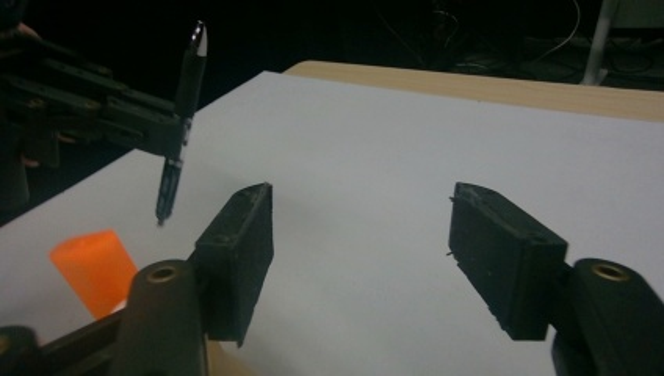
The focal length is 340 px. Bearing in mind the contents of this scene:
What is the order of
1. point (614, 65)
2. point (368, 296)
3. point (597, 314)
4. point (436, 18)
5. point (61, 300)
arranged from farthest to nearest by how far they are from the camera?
point (436, 18), point (614, 65), point (61, 300), point (368, 296), point (597, 314)

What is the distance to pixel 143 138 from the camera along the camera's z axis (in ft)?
0.641

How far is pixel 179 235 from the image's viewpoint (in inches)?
12.99

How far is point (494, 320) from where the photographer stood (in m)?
0.198

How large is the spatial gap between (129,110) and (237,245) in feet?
0.553

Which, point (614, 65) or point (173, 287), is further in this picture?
point (614, 65)

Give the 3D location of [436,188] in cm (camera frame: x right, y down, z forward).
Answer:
(8.9, 0.1, 29.1)

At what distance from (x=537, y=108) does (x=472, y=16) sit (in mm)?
1563

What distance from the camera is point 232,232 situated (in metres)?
0.072

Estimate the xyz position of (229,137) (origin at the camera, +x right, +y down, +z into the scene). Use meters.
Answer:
(-0.138, -0.068, 0.461)

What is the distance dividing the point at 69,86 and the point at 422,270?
0.255m

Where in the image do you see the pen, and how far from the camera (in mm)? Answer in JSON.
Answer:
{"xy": [182, 118], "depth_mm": 200}

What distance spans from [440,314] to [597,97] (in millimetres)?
316

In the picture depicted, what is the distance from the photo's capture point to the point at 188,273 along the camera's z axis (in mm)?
66

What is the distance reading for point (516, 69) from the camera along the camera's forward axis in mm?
1454

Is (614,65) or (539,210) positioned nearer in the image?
(539,210)

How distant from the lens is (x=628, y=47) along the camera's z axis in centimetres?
141.4

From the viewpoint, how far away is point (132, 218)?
0.371 meters
